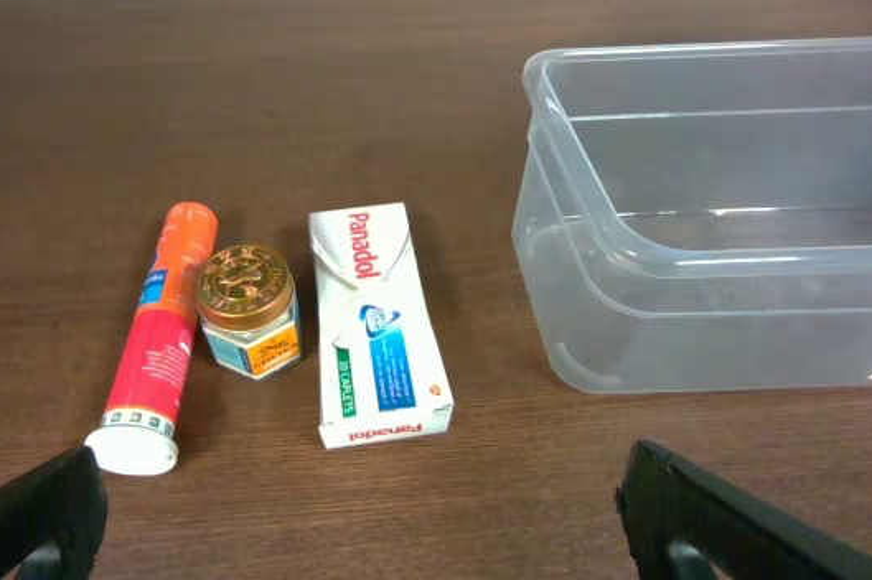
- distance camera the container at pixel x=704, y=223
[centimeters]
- around 31.0 centimeters
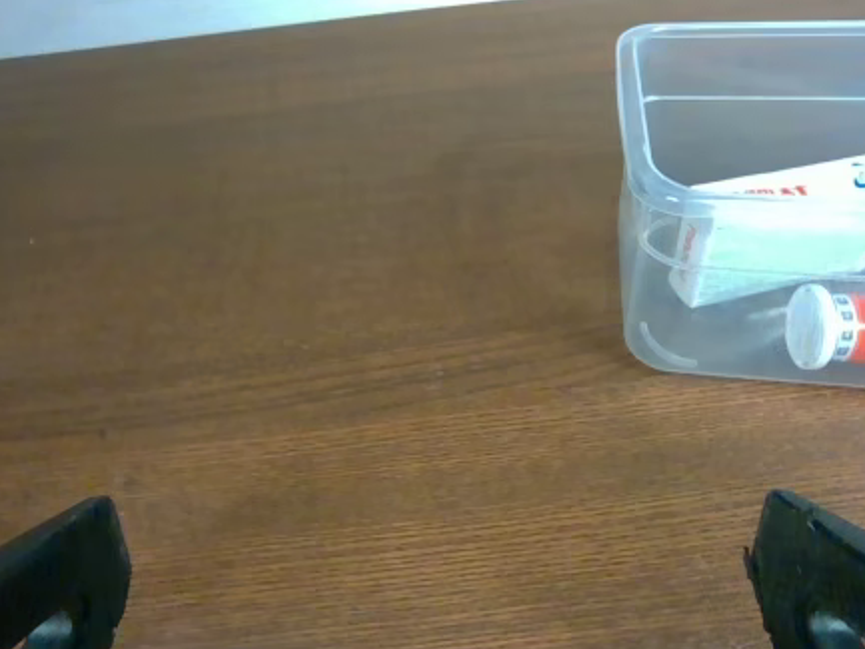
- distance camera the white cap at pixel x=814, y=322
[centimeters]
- around 25.3 centimeters
